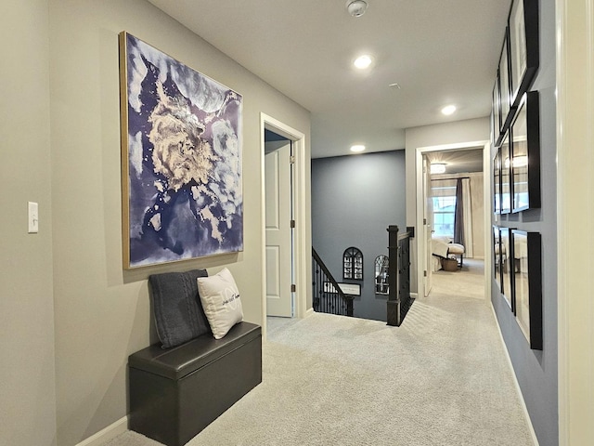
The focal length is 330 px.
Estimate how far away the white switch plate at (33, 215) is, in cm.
130.7
